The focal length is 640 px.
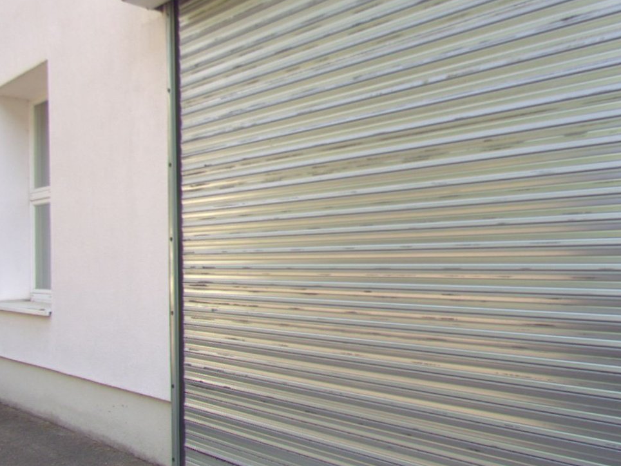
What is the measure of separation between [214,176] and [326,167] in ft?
3.36

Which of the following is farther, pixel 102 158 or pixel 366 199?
pixel 102 158

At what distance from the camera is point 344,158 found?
3.30 meters

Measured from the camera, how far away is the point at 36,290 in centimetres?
781

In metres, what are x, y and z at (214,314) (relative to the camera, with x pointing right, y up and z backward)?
(-0.59, -0.51, -4.16)

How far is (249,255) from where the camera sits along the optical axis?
3.94 metres

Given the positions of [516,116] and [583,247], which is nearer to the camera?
[583,247]

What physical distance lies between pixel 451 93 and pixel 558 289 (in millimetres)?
968

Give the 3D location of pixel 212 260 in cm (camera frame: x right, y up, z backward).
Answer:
(-60, -18, -423)

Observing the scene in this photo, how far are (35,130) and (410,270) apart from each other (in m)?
6.22

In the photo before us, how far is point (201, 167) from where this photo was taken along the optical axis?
14.4ft

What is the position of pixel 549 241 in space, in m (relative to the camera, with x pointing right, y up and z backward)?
(0.93, -0.03, -2.41)

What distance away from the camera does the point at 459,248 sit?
9.00 feet

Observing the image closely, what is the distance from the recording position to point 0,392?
7426 mm

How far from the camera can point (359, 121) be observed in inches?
126

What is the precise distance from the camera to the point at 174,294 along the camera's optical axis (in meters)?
4.52

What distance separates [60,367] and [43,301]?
1.78 metres

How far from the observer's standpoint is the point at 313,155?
346cm

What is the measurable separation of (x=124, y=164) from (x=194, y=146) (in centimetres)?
94

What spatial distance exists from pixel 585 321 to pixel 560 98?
0.83m

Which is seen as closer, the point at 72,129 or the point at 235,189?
the point at 235,189

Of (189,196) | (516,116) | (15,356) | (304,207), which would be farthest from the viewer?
(15,356)

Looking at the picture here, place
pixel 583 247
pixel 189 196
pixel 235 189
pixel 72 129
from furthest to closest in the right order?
pixel 72 129 → pixel 189 196 → pixel 235 189 → pixel 583 247
